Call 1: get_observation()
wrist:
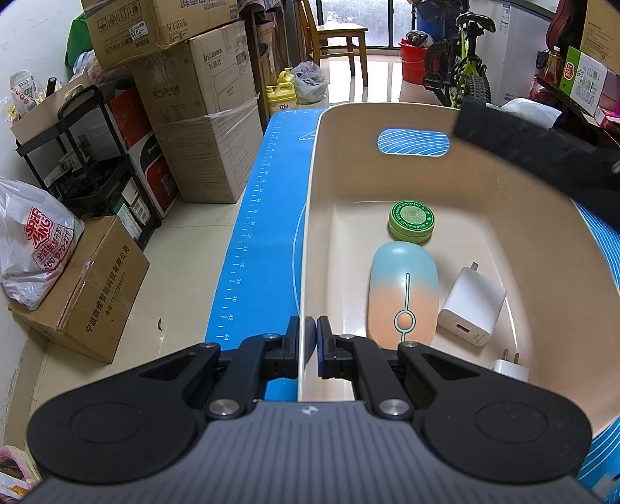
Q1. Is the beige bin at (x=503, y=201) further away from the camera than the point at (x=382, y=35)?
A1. no

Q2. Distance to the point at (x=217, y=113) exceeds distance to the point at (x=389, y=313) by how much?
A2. 582 millimeters

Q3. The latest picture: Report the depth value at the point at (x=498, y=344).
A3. 203 millimeters

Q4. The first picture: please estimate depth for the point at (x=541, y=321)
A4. 174 millimeters

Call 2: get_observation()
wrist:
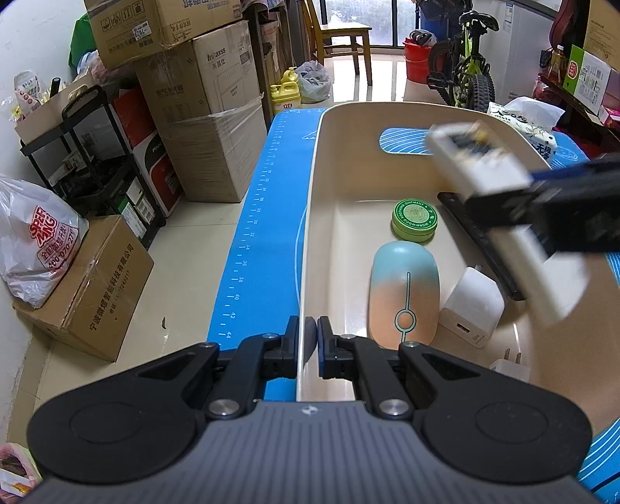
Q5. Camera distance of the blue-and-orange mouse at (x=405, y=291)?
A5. 217 millimeters

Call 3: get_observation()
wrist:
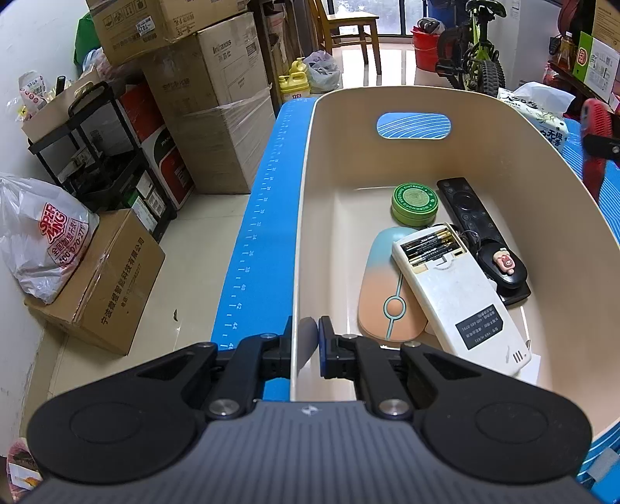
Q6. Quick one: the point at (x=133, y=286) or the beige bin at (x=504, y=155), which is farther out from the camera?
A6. the point at (x=133, y=286)

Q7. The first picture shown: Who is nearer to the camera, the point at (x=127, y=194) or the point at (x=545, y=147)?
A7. the point at (x=545, y=147)

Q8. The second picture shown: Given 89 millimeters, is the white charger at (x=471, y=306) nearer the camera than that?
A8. no

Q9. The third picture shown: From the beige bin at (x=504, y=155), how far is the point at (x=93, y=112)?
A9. 922 millimeters

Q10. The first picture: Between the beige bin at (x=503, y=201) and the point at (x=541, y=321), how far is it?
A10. 133 millimeters

